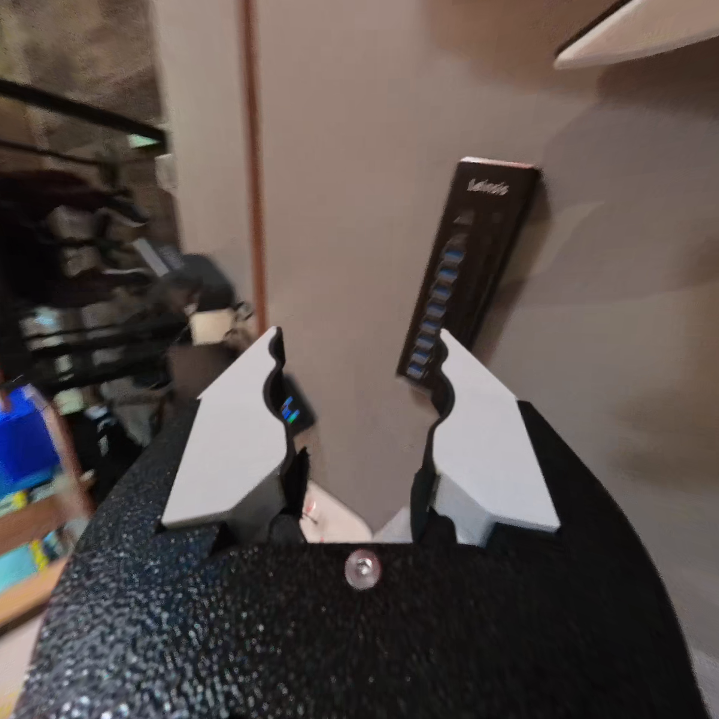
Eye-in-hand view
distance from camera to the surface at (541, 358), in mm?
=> 219
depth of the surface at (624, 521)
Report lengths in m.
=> 0.060
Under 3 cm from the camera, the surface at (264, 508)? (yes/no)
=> No
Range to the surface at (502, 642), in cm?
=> 4.2
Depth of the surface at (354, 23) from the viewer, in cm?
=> 22.9
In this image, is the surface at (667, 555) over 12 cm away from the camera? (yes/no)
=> Yes
